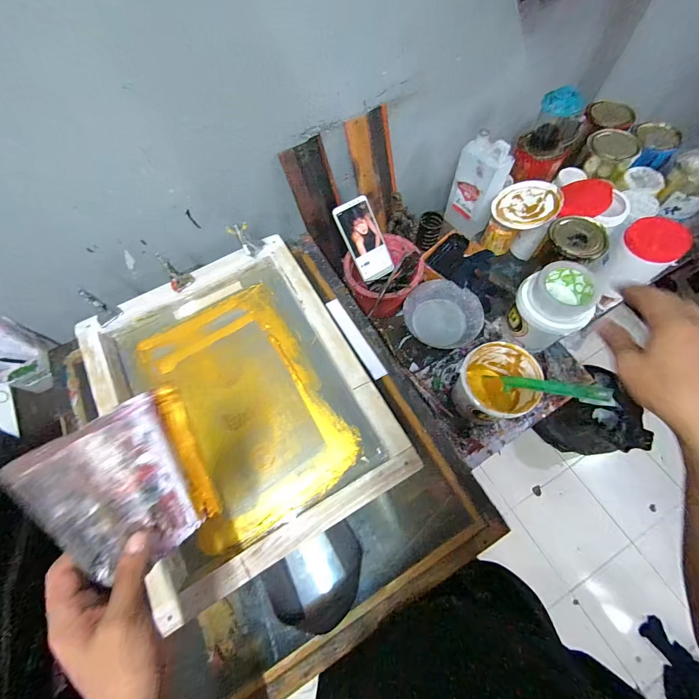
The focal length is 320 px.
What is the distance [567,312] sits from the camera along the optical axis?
55.4cm

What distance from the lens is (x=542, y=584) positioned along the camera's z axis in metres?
1.175

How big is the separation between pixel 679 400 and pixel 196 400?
1.838ft

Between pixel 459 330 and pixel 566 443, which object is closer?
pixel 459 330

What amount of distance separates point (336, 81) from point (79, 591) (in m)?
0.764

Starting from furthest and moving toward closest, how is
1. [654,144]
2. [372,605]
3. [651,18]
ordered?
[651,18]
[654,144]
[372,605]

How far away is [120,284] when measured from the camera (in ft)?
2.135

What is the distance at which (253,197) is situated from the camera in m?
0.648

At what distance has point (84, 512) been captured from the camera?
0.800 feet

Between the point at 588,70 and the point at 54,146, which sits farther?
the point at 588,70

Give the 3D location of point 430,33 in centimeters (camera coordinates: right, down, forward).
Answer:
(14.9, -58.1, 59.1)

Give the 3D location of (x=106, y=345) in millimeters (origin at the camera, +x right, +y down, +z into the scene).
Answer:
(-389, -6, 514)

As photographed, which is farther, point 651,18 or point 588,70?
point 651,18

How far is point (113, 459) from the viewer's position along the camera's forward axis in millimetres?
252

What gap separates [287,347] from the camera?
1.740 ft

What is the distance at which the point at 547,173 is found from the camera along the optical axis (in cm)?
74.0

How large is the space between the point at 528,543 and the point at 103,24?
5.665ft

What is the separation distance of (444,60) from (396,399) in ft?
2.204

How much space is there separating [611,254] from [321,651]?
0.853 metres

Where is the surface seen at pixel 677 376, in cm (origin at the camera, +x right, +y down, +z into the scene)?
(26.8, 2.2, 26.3)

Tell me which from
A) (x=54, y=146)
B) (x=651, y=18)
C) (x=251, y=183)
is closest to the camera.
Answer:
(x=54, y=146)

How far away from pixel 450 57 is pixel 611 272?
549 mm

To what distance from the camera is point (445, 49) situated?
62.1cm
